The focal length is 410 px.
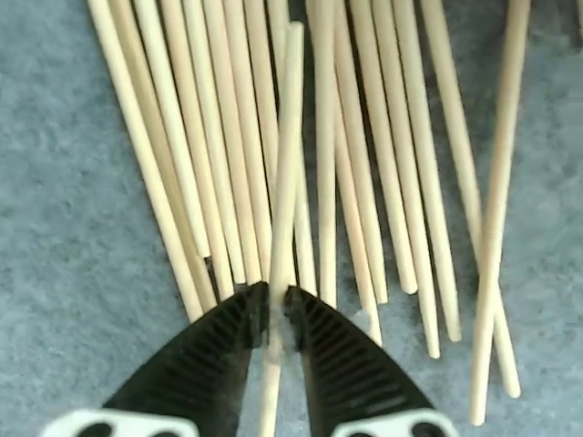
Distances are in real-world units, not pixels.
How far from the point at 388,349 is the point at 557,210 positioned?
0.080 meters

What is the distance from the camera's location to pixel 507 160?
0.442ft

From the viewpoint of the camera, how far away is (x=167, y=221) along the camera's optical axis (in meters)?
0.140

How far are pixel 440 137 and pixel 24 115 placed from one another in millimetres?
136

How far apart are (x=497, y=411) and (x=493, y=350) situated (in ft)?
0.096

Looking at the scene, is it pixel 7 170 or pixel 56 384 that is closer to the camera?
pixel 7 170

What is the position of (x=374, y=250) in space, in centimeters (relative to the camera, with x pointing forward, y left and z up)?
(14.3, -2.5, -1.1)

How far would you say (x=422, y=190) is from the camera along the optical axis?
0.141 metres

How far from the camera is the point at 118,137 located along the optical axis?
0.443 feet

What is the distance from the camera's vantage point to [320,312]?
11.0 cm

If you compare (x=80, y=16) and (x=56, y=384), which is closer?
(x=80, y=16)

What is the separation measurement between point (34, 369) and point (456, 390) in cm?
16.5

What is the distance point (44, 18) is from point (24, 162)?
4.6 centimetres

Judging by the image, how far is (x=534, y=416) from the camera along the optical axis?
0.169 m

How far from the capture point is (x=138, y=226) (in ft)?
0.471

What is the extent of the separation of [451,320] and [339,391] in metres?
0.083

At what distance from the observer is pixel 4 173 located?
5.37 inches

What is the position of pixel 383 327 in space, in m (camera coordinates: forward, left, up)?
(0.157, -0.031, -0.041)

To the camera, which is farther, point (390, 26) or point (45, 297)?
point (45, 297)

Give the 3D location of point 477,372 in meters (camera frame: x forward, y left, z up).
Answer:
(0.153, -0.065, -0.057)

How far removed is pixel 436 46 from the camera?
0.414 feet
